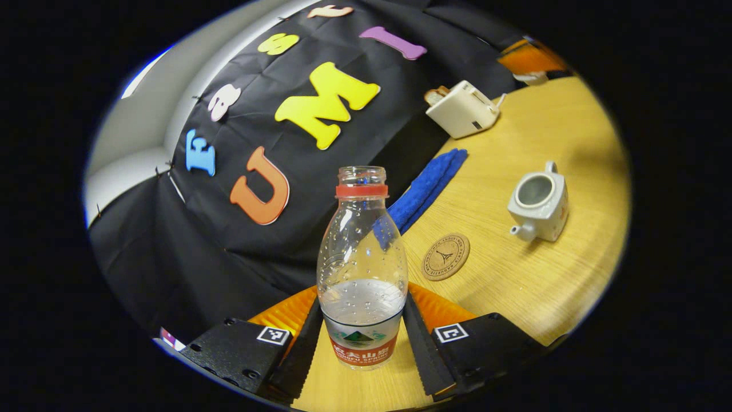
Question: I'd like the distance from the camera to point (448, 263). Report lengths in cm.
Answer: 23.8

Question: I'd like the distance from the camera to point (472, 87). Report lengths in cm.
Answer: 31.2

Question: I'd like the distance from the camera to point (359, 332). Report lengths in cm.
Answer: 8.4

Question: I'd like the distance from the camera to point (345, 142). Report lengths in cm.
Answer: 56.8

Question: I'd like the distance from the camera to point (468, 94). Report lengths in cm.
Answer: 32.0

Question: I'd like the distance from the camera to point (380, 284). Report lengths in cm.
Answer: 8.9

